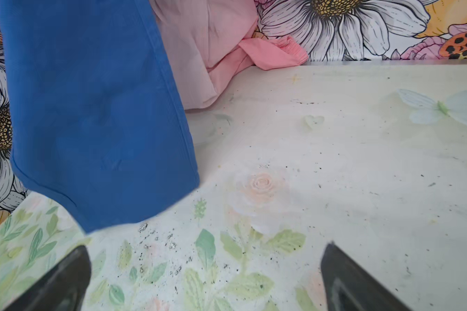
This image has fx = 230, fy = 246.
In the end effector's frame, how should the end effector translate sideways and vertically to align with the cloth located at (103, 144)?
Left by 14.2 cm, down by 8.9 cm
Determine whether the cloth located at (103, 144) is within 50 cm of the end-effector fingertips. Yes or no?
Yes
